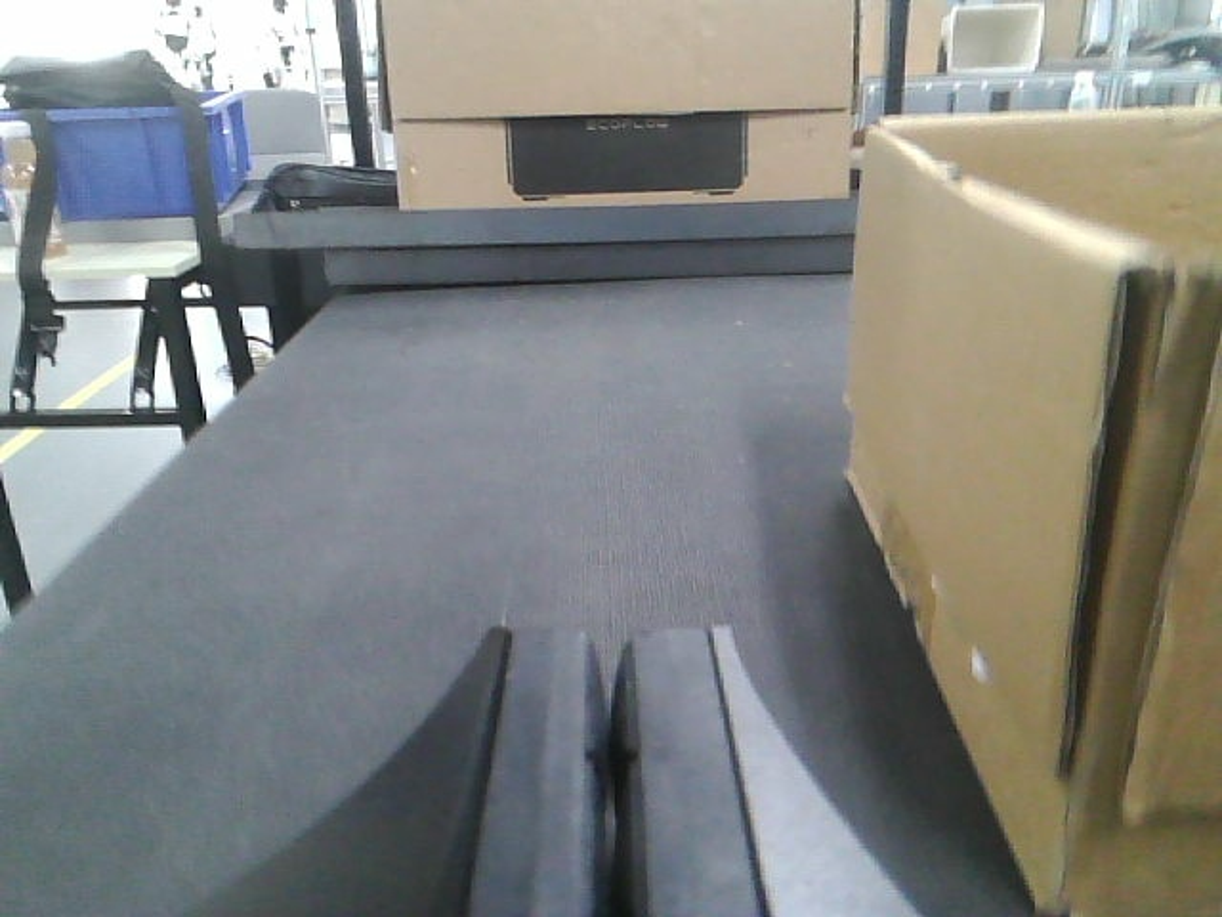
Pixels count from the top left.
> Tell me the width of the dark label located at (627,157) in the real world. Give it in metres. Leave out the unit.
0.075
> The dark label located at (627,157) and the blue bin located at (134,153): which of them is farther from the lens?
blue bin
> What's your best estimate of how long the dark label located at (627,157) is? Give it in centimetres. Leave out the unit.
24.2
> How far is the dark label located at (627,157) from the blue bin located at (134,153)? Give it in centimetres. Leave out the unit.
87.4
